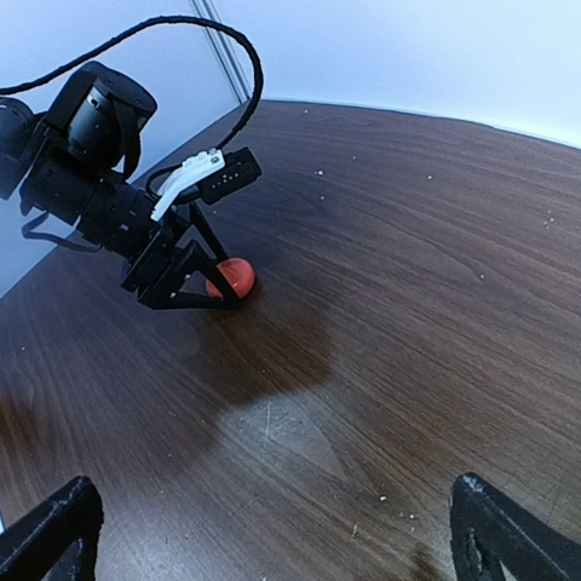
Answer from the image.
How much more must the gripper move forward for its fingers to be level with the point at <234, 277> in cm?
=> about 29 centimetres
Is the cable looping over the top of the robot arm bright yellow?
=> No, the cable is black.
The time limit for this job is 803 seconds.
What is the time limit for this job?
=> The time limit is 803 seconds.
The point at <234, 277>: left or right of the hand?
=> left
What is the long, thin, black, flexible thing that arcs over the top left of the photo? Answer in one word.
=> Cable
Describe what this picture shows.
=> A black robot arm with a cable attached holds a small round red object against a dark brown wood-grain surface, with pale walls behind it.
